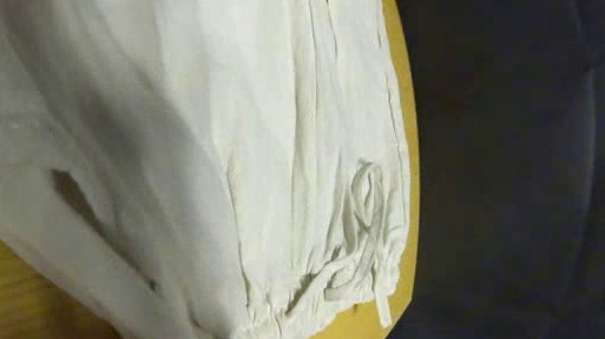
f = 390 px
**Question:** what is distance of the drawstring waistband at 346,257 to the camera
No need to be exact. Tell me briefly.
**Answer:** 218 mm.

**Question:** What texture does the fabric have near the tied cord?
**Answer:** Gathered and wrinkled

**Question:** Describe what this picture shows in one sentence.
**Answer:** A white garment with a gathered edge and a tied cord lies on a yellowish-brown surface, with a dark area to the right.

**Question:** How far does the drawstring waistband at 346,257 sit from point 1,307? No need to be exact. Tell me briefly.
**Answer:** About 182 mm apart.

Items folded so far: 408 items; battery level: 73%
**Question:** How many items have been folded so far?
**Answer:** So far, 408 items have been folded.

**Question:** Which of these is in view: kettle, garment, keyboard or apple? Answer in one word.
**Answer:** Garment

